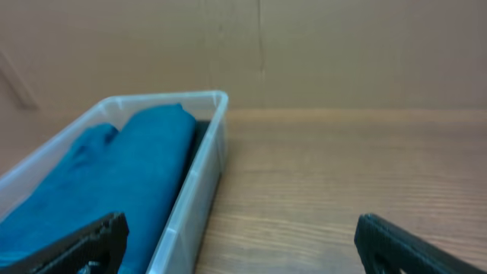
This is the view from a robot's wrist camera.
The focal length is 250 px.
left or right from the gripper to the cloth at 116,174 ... Left
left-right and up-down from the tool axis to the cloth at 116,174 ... 16.0cm to the left, 10.3cm down
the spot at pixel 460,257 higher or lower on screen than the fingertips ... Lower
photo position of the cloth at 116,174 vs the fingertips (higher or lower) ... Higher
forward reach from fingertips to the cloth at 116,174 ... 19.0cm
